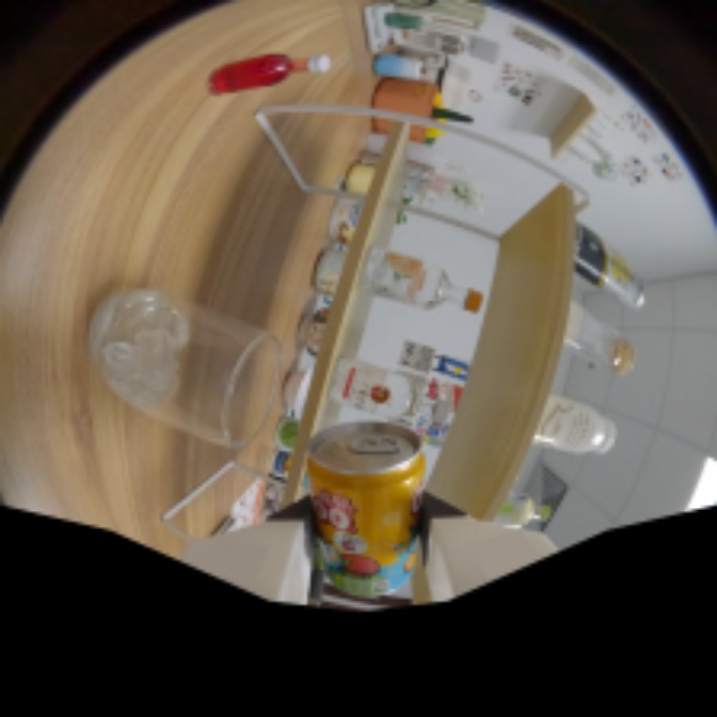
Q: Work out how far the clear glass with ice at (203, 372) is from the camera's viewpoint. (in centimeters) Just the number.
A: 11
